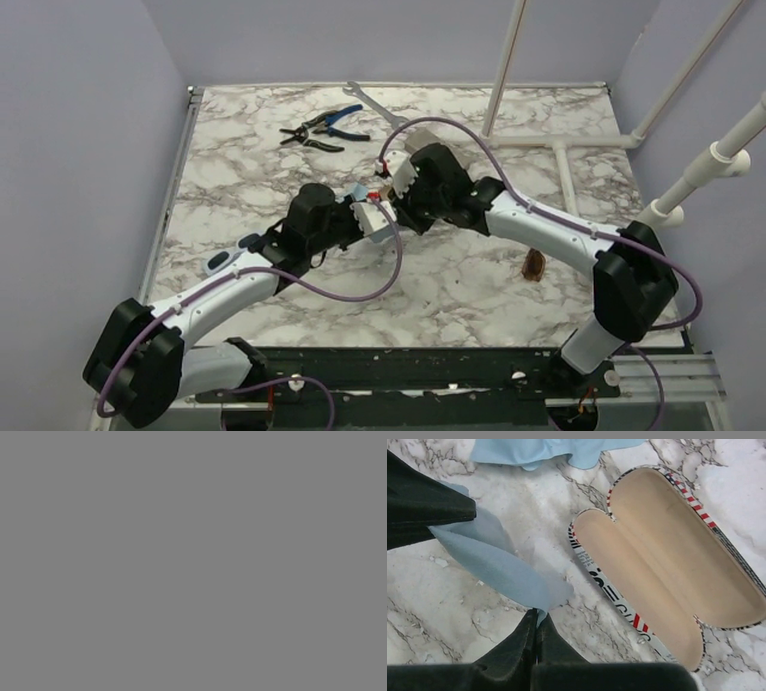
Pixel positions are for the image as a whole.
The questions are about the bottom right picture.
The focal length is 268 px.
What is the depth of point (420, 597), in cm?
25.7
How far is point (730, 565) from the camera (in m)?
0.205
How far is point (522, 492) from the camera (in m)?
0.246
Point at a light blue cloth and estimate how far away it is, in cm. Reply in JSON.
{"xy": [497, 562], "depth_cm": 11.6}
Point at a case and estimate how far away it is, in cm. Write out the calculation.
Location: (664, 562)
Endpoints: (608, 492), (715, 628)
Size in pixels = √((715 − 608)² + (628 − 492)²) = 173 px
Real size ≈ 15.6 cm
Distance from the camera = focal length × real size ÷ size in pixels = 268 × 15.6 ÷ 173 = 24.2 cm
